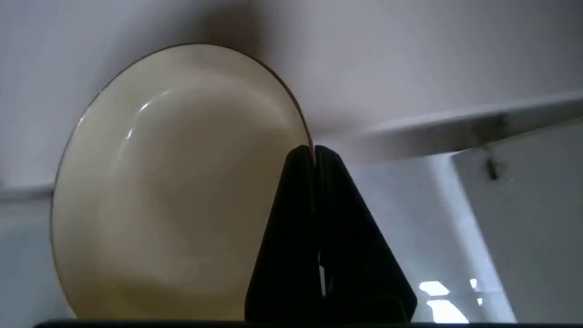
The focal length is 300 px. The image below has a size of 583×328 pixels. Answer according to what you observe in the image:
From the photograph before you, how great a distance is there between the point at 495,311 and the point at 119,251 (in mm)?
542

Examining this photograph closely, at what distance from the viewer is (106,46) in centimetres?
19.0

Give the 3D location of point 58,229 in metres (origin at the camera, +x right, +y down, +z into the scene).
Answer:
(-0.116, 0.033, 0.149)

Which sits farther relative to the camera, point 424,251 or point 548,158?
point 424,251

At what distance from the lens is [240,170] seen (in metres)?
0.16

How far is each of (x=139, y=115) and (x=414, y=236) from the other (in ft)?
1.52

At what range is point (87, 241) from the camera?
0.503 feet

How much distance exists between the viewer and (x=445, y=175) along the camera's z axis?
1.616 feet

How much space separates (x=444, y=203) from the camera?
48.9cm

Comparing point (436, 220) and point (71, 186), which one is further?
point (436, 220)

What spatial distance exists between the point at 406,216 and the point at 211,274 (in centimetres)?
41.9

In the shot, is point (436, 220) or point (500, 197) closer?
point (500, 197)

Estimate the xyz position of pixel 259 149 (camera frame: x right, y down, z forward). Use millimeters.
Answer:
(-17, -7, 158)

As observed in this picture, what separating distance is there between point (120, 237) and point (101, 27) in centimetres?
13.4

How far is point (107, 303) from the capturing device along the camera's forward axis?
0.476 feet

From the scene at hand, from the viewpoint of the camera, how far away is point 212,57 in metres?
0.15

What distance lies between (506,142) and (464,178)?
0.10 meters

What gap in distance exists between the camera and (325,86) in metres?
0.21

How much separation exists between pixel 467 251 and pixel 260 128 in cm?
46.6

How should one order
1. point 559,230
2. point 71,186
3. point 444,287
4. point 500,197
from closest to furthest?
point 71,186 < point 559,230 < point 500,197 < point 444,287

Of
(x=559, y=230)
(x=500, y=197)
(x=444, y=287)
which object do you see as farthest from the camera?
(x=444, y=287)

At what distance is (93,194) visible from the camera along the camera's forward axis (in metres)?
0.16

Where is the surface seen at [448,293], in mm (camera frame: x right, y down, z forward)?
(254, 211, 480)
